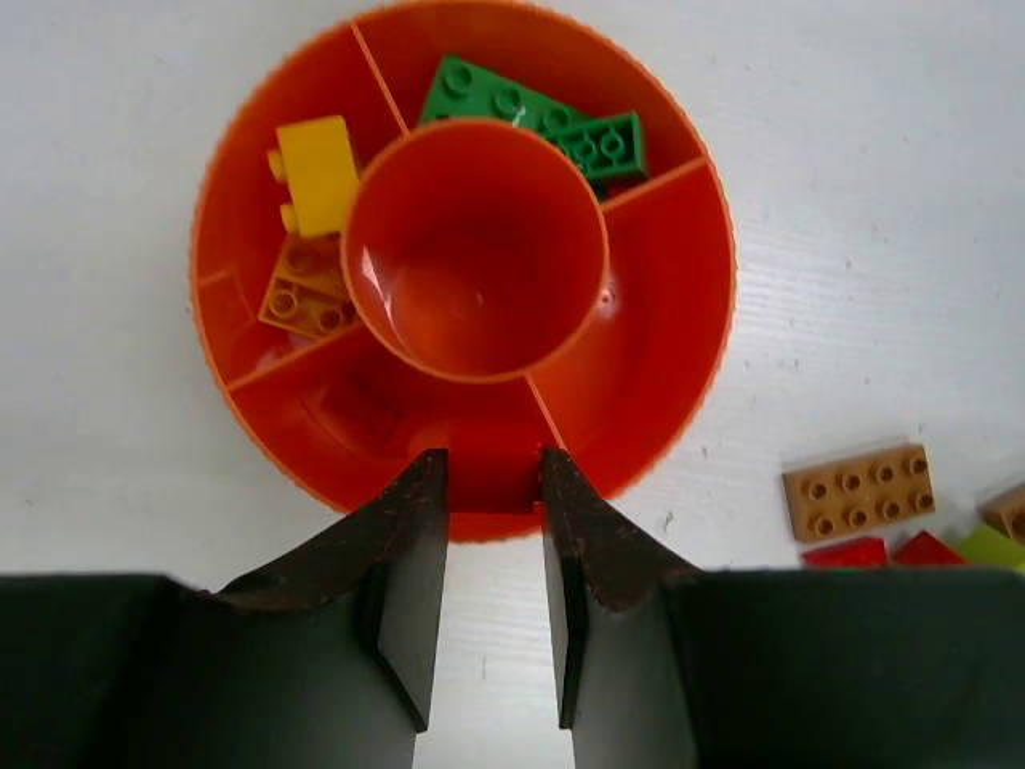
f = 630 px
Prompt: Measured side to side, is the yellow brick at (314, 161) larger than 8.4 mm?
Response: yep

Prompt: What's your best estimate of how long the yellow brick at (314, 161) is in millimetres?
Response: 32

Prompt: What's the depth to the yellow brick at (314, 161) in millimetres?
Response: 175

